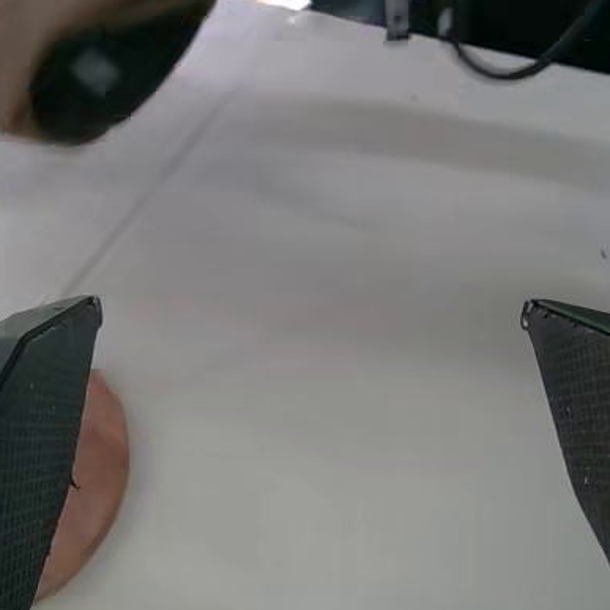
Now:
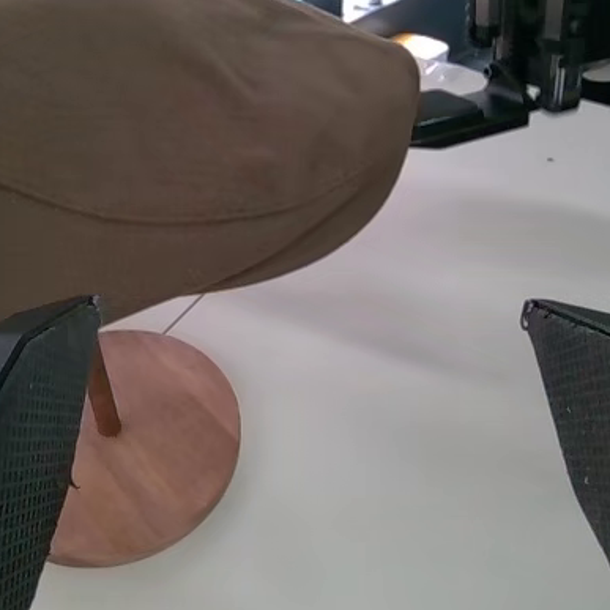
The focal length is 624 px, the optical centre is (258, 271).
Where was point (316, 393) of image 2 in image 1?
[211, 380]
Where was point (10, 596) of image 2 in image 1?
on the gripper
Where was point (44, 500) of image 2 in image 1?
on the gripper
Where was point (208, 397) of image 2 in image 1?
[90, 406]
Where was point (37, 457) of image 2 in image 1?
on the gripper
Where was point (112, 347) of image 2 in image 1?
out of view
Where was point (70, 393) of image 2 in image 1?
on the gripper
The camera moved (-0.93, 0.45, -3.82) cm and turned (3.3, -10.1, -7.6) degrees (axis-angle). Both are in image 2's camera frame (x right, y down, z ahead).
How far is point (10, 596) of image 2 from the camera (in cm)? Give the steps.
Same point in image 1: it moves with the camera, so can't triangulate
Estimated depth ≈ 6.8 cm
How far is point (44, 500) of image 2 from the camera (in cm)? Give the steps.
Same point in image 1: it moves with the camera, so can't triangulate
Estimated depth ≈ 7.8 cm
